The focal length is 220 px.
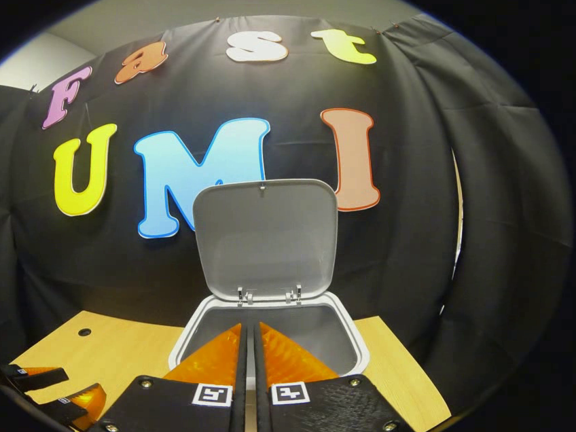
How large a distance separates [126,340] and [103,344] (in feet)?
0.258

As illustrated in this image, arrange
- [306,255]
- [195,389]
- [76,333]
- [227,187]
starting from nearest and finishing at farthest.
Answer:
[195,389] → [227,187] → [306,255] → [76,333]

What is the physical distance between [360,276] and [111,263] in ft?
2.368

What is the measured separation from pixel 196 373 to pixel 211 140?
19.56 inches

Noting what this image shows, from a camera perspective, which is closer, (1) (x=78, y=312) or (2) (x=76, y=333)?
(2) (x=76, y=333)

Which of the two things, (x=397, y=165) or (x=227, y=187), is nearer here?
(x=227, y=187)

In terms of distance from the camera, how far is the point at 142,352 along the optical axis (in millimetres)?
385

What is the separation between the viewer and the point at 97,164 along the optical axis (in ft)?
1.401

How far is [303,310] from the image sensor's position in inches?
11.65

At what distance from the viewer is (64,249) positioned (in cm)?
44.5

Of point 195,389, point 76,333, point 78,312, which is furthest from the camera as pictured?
point 78,312

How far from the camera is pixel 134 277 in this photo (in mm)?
488

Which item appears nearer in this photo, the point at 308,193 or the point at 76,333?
the point at 308,193

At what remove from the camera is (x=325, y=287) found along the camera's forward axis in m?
0.300

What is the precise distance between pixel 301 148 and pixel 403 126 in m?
0.343

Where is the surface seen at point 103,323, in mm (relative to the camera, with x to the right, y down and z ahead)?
(-605, 394, 466)

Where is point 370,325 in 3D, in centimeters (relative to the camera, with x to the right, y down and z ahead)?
(28.9, 38.0, 61.0)

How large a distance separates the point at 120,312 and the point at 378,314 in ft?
2.844

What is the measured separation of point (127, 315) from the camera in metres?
0.513

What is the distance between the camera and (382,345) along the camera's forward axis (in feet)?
1.637

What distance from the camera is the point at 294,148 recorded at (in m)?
0.485

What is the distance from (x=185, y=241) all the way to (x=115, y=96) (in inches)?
21.95

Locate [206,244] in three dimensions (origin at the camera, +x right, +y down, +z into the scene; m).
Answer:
(-0.102, 0.039, 0.266)
